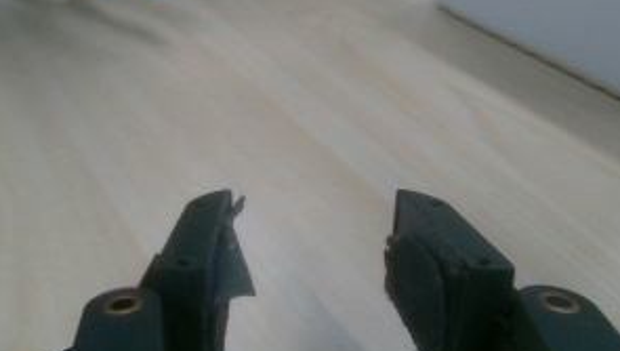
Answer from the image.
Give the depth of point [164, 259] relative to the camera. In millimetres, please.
71 mm
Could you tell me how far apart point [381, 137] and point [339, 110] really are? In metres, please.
0.024 m
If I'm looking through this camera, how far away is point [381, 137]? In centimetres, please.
18.9 cm
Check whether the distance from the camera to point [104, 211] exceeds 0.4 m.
no
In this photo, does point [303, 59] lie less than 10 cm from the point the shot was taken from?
no
